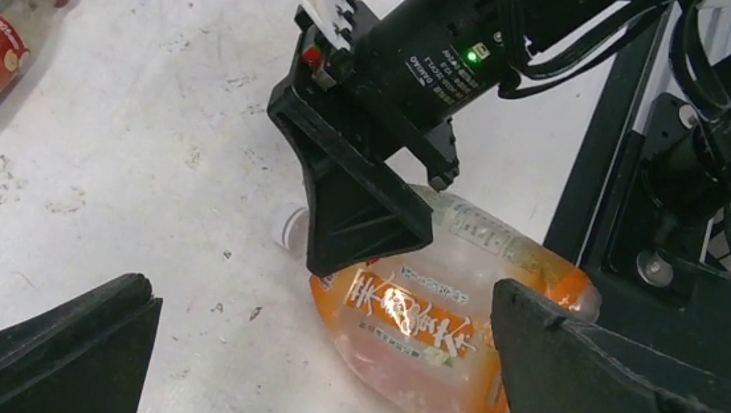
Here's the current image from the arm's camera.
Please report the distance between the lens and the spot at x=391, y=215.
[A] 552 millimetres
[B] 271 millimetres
B
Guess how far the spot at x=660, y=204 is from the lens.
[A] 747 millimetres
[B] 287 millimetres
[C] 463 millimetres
C
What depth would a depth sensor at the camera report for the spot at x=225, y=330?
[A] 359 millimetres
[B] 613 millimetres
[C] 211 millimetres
A
